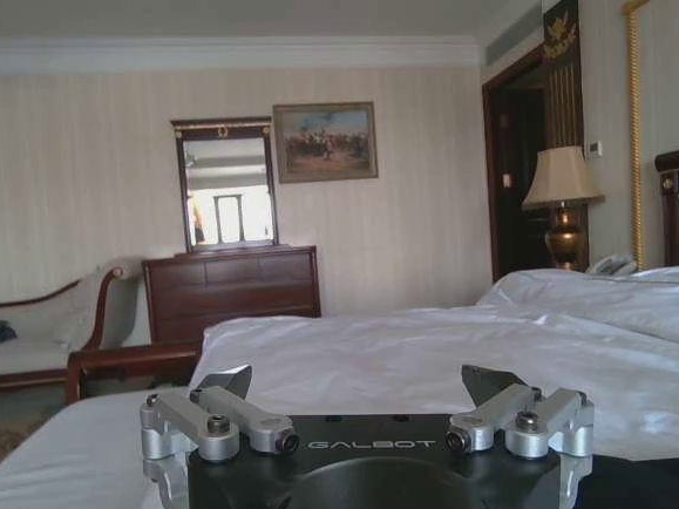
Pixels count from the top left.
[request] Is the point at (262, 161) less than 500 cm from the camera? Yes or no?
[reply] Yes
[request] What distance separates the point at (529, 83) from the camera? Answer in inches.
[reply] 142.7 in
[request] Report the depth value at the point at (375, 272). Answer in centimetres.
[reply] 379.4 cm
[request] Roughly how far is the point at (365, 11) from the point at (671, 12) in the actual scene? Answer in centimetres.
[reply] 184.9 cm
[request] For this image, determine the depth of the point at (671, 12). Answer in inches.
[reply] 86.5 in
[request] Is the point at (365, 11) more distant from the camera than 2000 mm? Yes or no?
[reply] Yes
